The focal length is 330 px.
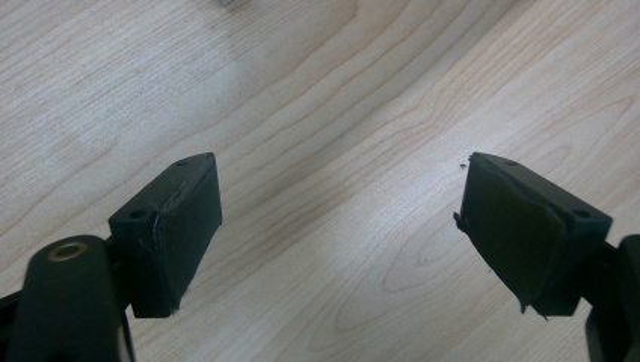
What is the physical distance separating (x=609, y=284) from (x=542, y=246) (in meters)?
0.013

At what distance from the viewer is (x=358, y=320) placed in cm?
15.7

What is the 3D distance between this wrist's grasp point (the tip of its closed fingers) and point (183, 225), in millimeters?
50

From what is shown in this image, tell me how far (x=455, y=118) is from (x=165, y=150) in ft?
0.460

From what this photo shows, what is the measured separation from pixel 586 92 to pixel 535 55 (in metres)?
0.036

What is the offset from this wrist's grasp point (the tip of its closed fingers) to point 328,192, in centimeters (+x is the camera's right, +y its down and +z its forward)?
(-0.1, 1.0, 4.8)

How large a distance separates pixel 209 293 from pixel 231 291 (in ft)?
0.033

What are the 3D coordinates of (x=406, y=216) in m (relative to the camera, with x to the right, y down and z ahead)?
(0.043, 0.017, 0.161)

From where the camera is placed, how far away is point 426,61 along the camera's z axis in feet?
0.538

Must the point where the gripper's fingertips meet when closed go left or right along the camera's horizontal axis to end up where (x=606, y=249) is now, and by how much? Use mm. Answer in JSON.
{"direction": "right", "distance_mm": 56}

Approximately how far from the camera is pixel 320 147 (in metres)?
0.156

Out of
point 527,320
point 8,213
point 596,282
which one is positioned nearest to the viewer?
point 596,282

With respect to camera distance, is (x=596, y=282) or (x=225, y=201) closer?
(x=596, y=282)

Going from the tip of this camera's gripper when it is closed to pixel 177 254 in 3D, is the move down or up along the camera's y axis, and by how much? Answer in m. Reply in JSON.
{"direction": "down", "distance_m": 0.022}

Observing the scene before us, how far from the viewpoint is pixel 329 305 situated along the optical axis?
0.155 m

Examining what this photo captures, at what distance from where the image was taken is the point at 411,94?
0.163 m

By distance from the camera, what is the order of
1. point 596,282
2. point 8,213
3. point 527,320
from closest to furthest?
1. point 596,282
2. point 8,213
3. point 527,320

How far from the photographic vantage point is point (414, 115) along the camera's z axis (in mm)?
163

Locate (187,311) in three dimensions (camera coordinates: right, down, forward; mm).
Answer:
(-60, 59, 147)

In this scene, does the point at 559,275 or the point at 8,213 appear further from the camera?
the point at 8,213

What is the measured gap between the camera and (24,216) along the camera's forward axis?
0.454 ft

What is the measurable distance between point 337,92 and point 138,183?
100 millimetres

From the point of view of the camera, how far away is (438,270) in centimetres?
16.3

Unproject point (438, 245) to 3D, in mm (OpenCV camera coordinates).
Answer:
(59, 32, 163)

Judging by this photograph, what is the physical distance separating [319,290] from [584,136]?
16.4cm

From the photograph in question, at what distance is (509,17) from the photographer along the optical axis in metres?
0.171
